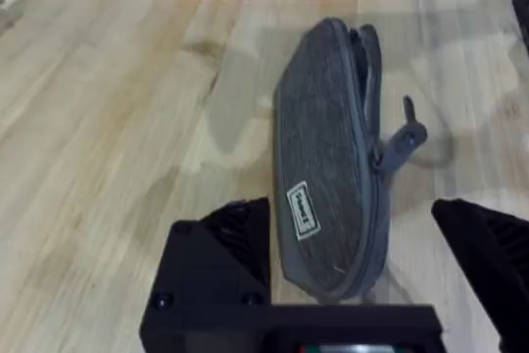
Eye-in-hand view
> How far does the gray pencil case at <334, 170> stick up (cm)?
About 11.3 cm
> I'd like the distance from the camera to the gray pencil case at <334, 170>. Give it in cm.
About 22.5 cm
